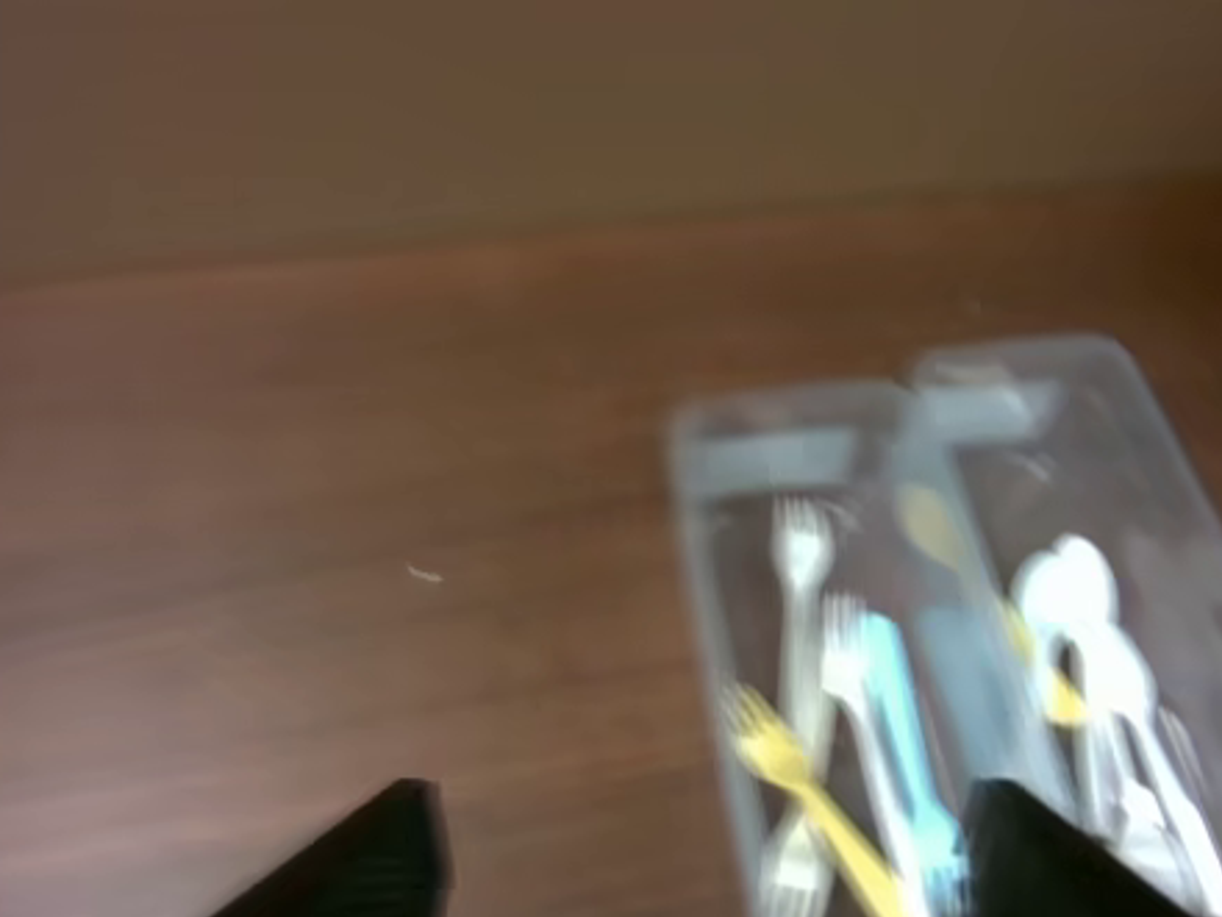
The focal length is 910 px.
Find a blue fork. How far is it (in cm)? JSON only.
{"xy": [890, 671], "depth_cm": 49.9}
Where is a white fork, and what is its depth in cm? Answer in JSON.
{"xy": [798, 871], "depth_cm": 44.5}
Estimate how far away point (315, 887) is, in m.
0.068
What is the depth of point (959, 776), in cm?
47.4
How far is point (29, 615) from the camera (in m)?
0.474
